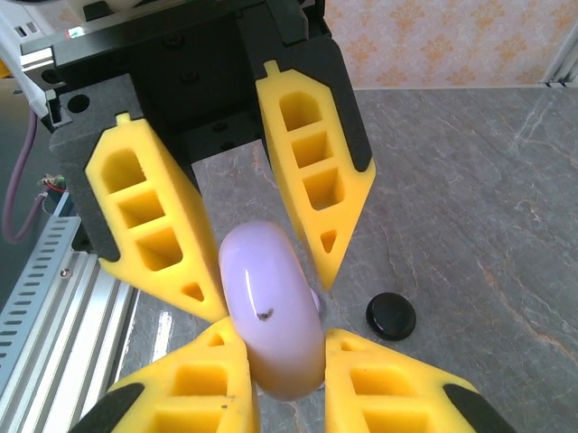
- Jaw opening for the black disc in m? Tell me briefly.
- To grasp the black disc, the gripper must open about 0.048 m.
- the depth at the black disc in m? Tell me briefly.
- The distance between the lens and the black disc is 0.349 m.
